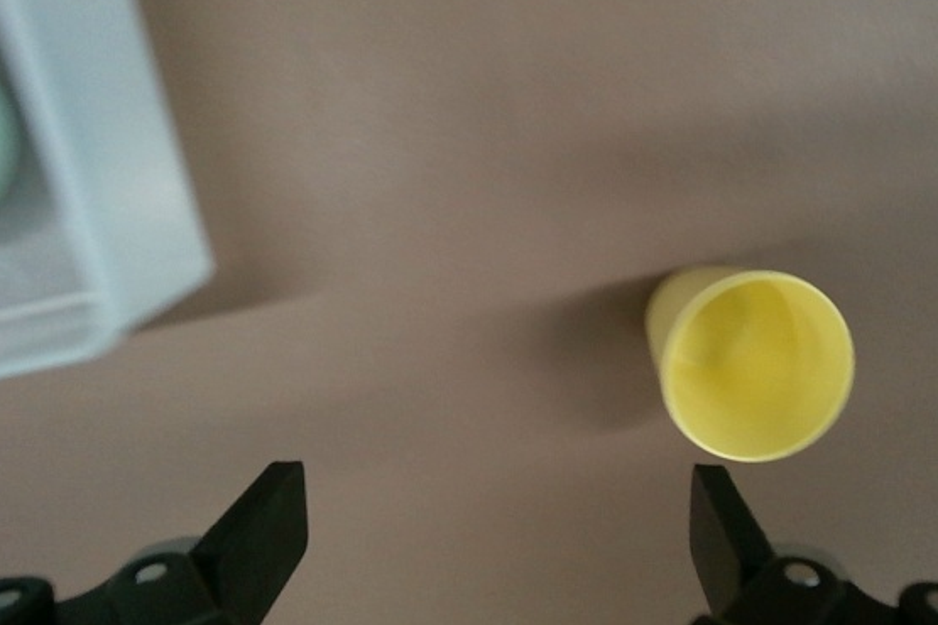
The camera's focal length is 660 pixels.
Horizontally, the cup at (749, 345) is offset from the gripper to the right.
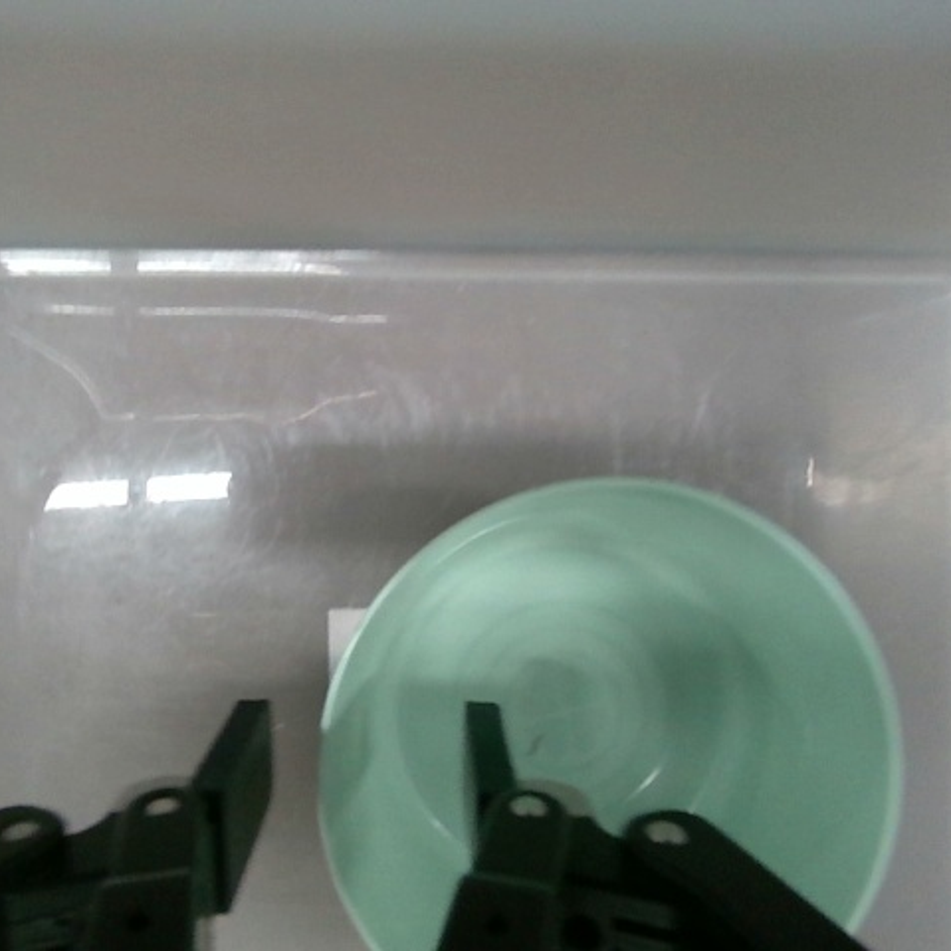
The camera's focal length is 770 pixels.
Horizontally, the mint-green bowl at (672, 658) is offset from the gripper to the right.
